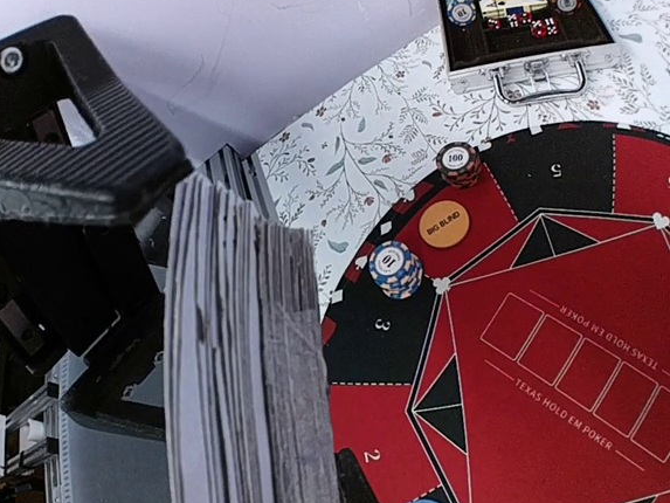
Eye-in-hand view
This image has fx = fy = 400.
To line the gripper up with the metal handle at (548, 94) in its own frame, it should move 26.3 centimeters right and 10.2 centimeters up.
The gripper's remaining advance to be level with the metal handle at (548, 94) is 31.4 centimeters.
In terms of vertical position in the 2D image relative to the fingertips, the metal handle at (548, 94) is further up.
